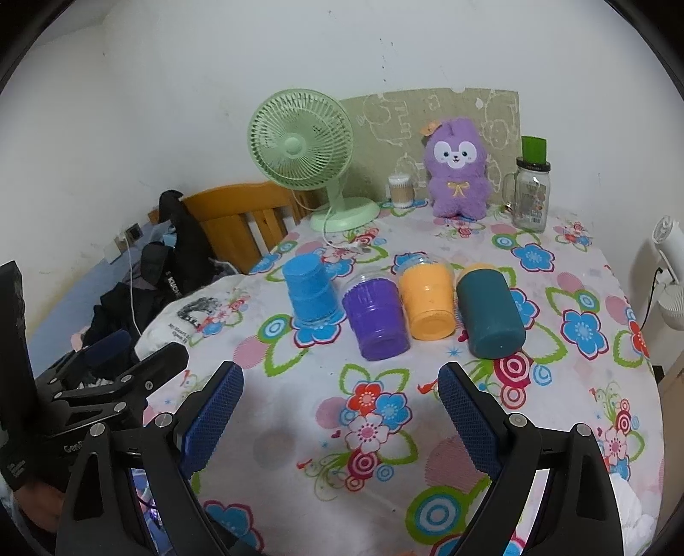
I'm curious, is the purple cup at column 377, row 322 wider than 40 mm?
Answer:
yes
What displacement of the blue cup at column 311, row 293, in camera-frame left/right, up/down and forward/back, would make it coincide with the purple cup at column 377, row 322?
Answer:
76 mm to the right, 29 mm down, 68 mm back
